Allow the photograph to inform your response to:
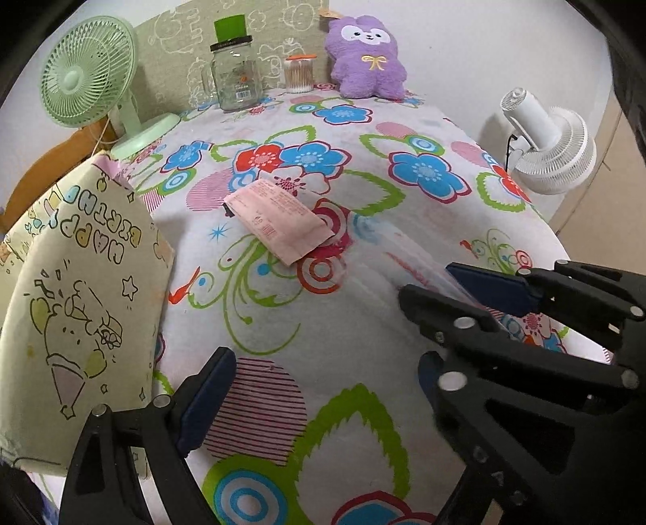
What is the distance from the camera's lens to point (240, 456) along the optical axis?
0.092 meters

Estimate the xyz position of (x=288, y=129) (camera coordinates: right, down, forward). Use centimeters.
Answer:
(-4.6, -18.8, 26.2)

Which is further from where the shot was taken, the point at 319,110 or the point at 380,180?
the point at 319,110

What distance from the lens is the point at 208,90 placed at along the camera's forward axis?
38.0 cm

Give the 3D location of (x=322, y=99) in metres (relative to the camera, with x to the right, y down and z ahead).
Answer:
(-0.005, -0.306, 0.334)

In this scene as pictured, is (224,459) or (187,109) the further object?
(187,109)

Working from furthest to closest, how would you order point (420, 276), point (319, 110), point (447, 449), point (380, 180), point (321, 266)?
point (319, 110) → point (380, 180) → point (321, 266) → point (420, 276) → point (447, 449)

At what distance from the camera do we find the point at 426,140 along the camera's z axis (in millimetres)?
243

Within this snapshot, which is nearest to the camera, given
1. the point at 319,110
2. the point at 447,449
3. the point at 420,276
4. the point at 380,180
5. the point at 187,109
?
the point at 447,449

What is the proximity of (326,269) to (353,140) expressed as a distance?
17.4 centimetres

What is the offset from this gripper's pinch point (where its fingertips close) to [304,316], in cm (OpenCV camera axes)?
(-1.1, -1.7, 0.1)

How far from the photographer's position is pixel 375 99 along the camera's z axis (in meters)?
0.334

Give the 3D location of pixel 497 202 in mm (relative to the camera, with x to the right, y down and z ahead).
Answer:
(159, -75, 182)

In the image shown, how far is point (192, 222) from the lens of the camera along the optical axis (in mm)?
178

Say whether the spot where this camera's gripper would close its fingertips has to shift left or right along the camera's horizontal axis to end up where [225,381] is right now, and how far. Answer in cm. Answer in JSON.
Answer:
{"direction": "left", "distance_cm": 4.3}

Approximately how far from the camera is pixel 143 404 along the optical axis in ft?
0.304

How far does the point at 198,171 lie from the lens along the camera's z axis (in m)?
0.222

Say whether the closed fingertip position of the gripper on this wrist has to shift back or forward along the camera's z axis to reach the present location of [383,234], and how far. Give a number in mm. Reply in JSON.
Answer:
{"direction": "forward", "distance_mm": 25}

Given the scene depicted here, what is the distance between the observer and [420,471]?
0.085 m

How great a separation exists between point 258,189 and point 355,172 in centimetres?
8.4

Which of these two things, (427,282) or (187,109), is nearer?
(427,282)

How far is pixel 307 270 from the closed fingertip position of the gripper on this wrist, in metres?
0.046

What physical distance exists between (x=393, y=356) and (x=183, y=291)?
0.133m

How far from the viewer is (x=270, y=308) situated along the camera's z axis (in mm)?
135

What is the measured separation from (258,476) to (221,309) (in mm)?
94

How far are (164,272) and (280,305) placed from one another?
8.4 cm

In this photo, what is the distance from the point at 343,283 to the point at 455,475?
4.87 inches
